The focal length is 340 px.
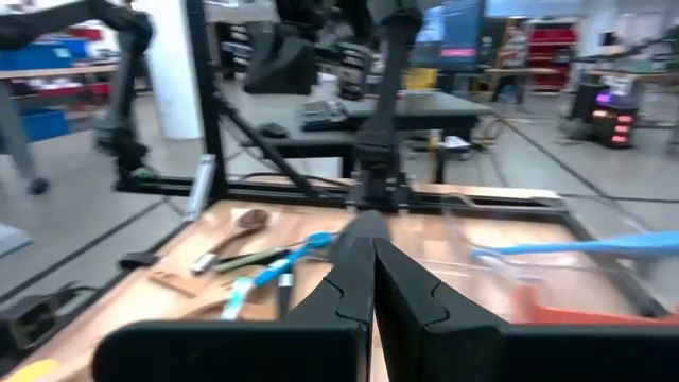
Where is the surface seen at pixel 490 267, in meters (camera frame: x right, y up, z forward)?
(0.238, -0.120, 0.546)

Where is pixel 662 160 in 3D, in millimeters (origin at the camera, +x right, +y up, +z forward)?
(3533, 342, 3761)

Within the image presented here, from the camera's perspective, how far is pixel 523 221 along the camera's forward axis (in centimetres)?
68.8

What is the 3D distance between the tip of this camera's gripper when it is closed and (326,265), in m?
0.458

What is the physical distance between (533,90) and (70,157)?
6.455m

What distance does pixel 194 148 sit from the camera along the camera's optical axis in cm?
412.5

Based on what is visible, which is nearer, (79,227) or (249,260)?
(249,260)

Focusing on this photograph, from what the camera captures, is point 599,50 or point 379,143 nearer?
point 379,143

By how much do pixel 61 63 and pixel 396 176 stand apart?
156.84 inches

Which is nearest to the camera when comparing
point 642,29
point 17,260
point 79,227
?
point 17,260

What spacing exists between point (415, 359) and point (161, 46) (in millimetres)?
4694

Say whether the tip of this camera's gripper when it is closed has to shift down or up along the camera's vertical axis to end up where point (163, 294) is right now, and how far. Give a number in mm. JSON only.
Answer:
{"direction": "down", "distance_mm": 127}

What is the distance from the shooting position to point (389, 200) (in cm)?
72.7

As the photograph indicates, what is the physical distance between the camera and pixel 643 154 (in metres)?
3.971

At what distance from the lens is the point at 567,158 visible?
12.686 ft

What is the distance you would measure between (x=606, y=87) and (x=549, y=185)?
2304 millimetres

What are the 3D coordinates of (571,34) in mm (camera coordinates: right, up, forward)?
(3362, 2289, 4985)

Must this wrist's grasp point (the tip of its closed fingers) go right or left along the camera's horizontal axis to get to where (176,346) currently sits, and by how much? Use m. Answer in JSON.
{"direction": "left", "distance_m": 0.027}

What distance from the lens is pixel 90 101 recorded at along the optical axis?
3993 millimetres

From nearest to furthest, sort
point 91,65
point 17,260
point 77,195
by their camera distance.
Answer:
point 17,260, point 77,195, point 91,65

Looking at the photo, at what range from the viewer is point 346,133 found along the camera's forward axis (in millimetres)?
1100

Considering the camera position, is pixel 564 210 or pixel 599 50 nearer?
pixel 564 210

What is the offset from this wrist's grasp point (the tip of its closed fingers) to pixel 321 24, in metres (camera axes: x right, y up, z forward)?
(-0.030, 0.200, 0.265)

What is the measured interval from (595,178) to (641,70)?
229.5cm

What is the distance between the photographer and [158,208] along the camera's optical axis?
9.101 feet

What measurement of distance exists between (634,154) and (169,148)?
5.468 metres

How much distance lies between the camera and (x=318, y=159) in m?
1.146
